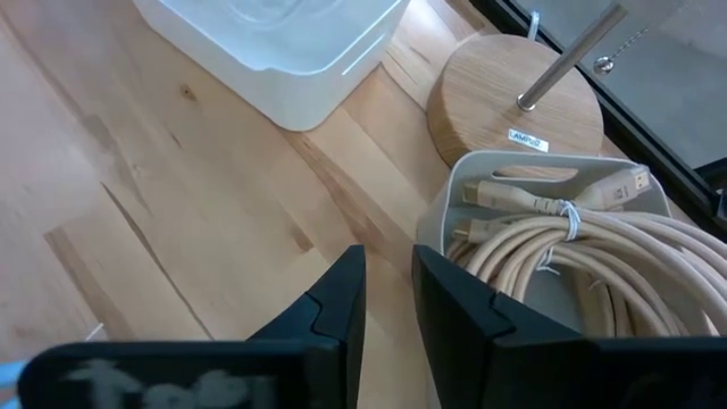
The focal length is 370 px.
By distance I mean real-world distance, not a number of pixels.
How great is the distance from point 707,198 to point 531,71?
0.622 ft

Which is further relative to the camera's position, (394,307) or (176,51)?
(176,51)

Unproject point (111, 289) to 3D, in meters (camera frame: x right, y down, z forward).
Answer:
(-0.157, 0.053, 0.229)

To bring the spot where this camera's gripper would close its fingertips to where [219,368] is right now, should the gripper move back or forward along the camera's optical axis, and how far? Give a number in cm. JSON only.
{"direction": "back", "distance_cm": 7.5}

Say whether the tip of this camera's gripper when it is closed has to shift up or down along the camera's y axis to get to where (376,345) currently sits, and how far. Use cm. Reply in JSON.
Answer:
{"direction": "down", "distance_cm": 7.5}

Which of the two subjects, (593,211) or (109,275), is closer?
(593,211)

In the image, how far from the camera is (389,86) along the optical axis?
12.46 inches

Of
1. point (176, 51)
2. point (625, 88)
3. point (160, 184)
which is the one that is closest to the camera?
point (160, 184)

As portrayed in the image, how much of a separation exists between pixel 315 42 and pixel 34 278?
0.854 ft

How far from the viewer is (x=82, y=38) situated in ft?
0.93

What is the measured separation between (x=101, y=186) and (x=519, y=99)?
0.31 metres

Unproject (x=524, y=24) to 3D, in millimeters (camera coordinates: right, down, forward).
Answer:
(152, -169, 344)

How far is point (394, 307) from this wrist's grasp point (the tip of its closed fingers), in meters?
0.15

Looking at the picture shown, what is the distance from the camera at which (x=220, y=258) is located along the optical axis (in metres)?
0.25

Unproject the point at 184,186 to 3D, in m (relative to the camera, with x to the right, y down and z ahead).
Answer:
(-0.125, -0.012, 0.258)

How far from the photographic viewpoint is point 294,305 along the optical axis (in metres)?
0.07

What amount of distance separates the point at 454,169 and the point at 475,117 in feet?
0.30

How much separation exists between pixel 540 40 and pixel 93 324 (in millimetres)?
415

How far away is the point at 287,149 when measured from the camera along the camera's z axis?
28.1 cm

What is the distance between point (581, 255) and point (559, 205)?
0.03 m

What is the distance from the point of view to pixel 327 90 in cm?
24.6

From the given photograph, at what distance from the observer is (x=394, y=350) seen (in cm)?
24.4

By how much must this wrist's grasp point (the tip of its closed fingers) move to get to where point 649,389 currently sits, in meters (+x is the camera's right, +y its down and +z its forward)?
(0.017, 0.000, -0.073)

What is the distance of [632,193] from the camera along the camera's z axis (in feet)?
0.72

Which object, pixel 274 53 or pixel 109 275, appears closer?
pixel 109 275

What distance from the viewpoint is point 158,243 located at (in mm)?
242

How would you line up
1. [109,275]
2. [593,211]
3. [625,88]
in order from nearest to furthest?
1. [593,211]
2. [109,275]
3. [625,88]
